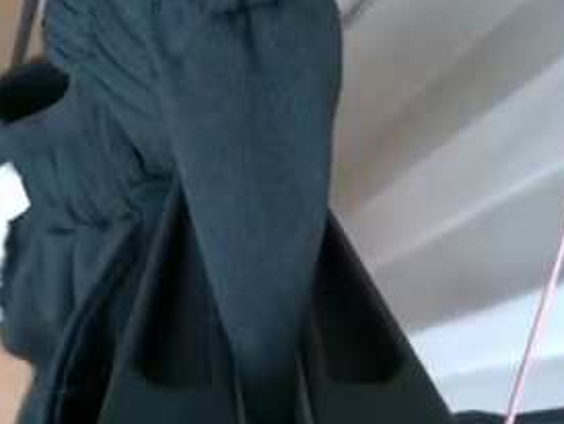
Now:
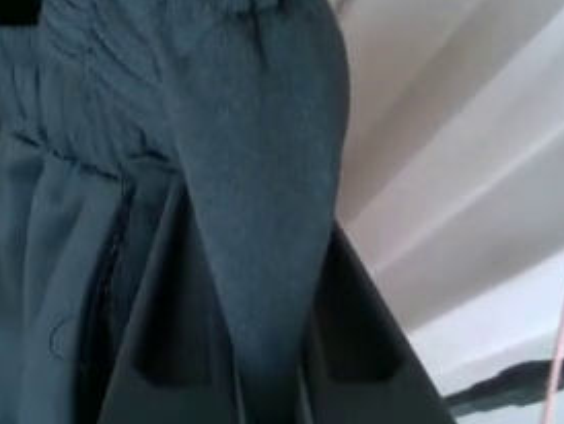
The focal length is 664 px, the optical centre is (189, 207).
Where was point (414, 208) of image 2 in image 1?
[389, 229]
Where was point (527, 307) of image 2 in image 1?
[485, 341]
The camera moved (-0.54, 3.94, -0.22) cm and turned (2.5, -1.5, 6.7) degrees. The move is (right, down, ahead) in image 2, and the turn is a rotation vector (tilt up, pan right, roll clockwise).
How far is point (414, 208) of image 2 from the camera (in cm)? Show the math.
In image 1: (389, 229)
Lens distortion: small
Corrected for the turn = (389, 229) rotated by (-2.5, 1.5, -6.7) degrees = (411, 234)
Parallax in y = 234 − 208 = 26 px
Pixels from centre = 234 − 207 = 27 px
Depth = (focal length × move down − pixels from centre × move ahead) / parallax = (664 × 3.94 − 27 × (-0.22)) / 26 = (2616.16 − (-5.94)) / 26 = 2622.1 / 26 = 100.8 cm
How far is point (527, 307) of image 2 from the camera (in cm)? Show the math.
In image 1: (485, 341)
Lens distortion: small
Corrected for the turn = (485, 341) rotated by (-2.5, 1.5, -6.7) degrees = (524, 336)
Parallax in y = 336 − 307 = 29 px
Pixels from centre = 336 − 207 = 129 px
Depth = (focal length × move down − pixels from centre × move ahead) / parallax = (664 × 3.94 − 129 × (-0.22)) / 29 = (2616.16 − (-28.38)) / 29 = 2644.54 / 29 = 91.2 cm
